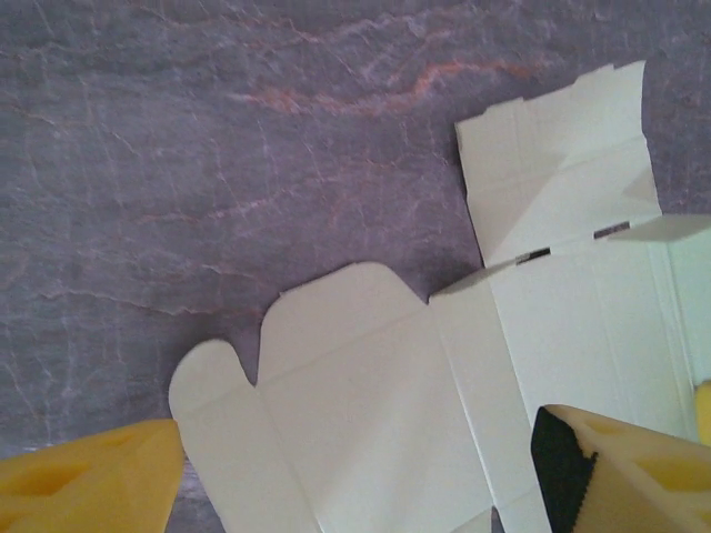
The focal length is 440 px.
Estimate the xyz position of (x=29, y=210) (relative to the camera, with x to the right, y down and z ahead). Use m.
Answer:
(-0.131, -0.023, 0.177)

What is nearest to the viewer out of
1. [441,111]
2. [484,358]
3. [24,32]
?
[24,32]

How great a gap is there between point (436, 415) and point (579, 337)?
0.104 m

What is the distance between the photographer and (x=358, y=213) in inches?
8.76

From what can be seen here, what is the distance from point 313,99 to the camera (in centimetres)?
20.9

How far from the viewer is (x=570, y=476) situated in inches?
2.98

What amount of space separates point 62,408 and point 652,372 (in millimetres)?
321

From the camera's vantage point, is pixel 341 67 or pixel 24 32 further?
pixel 341 67

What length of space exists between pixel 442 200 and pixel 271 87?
10.5 centimetres

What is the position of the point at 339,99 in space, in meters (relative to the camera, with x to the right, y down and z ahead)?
(-0.005, -0.082, 0.213)

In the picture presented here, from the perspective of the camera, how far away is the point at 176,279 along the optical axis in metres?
0.198

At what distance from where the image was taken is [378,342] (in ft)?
0.764

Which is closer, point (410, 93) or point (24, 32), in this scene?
point (24, 32)

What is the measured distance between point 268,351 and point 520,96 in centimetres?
19.7

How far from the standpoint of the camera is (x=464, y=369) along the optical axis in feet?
0.828

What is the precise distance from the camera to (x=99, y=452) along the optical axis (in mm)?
73

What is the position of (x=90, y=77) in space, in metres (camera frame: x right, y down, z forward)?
(-0.108, -0.079, 0.179)

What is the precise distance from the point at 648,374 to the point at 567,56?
7.83 inches

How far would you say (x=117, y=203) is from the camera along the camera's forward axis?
0.615 feet

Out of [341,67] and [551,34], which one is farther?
[551,34]

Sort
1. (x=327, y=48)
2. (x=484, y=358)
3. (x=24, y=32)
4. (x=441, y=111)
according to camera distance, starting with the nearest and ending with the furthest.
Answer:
1. (x=24, y=32)
2. (x=327, y=48)
3. (x=441, y=111)
4. (x=484, y=358)

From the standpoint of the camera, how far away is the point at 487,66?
9.34 inches

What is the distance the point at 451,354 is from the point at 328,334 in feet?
0.245
